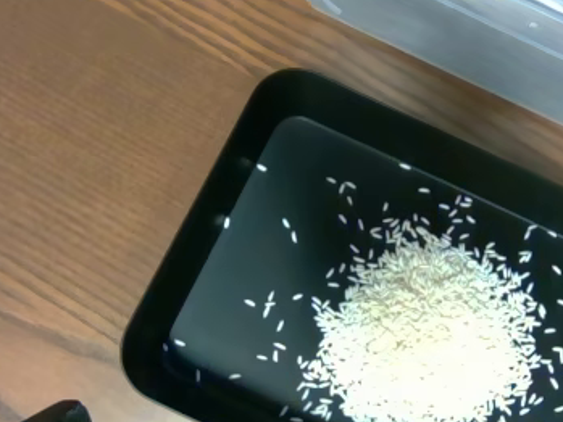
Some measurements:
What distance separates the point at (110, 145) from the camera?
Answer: 32.5 centimetres.
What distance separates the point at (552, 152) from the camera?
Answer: 31.6 centimetres.
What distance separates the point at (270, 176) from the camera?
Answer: 31.5 centimetres.
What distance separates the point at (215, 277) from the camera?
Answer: 30.2 centimetres.
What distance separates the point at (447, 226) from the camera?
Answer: 30.3 centimetres.
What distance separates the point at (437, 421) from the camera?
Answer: 27.6 centimetres.
